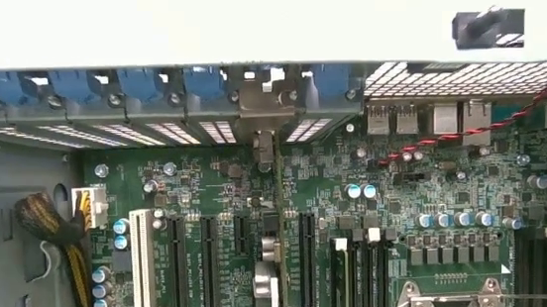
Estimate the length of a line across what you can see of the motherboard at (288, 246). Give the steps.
Real span ≈ 27.7 cm
Opposite edges: (91, 246), (516, 248)
Span in pixels = √((516 - 91)² + (248 - 246)²) = 425 px
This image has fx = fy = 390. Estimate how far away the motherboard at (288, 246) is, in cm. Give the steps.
Depth = focal length · real span / span in pixels = 390 · 27.7 / 425 = 25.4 cm
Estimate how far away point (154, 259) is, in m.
0.244
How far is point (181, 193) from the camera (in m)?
0.244
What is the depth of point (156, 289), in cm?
24.5
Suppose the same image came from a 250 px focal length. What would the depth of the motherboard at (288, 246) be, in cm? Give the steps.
Depth = focal length · real span / span in pixels = 250 · 27.7 / 425 = 16.3 cm
